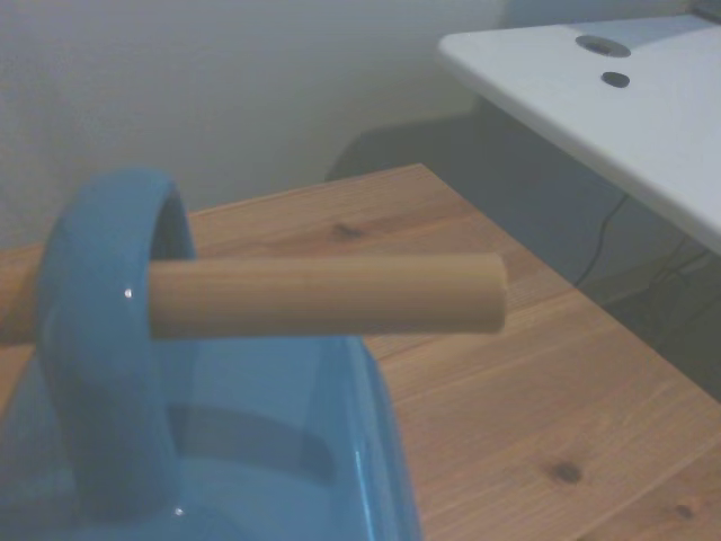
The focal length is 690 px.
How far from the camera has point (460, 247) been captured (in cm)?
49.6

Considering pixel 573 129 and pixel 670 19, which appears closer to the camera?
pixel 573 129

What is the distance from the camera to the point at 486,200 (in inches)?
46.79

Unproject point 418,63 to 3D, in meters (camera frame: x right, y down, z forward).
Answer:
(0.080, -0.280, 0.924)

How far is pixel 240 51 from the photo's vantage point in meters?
0.776

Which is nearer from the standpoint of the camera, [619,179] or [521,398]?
[521,398]

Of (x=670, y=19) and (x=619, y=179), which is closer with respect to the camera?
(x=619, y=179)

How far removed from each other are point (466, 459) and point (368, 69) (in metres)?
0.642

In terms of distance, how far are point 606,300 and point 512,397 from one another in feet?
4.590

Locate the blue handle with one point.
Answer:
(97, 338)

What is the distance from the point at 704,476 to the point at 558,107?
1.411ft

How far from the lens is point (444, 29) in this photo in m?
0.915

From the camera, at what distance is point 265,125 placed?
85.3 centimetres

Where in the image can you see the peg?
(326,294)

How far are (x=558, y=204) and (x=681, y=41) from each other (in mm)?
429

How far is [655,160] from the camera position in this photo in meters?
0.640

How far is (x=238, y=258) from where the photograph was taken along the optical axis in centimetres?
45.0

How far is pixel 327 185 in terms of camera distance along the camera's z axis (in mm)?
536

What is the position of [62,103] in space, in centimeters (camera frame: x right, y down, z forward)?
(-29.8, -17.3, 70.6)
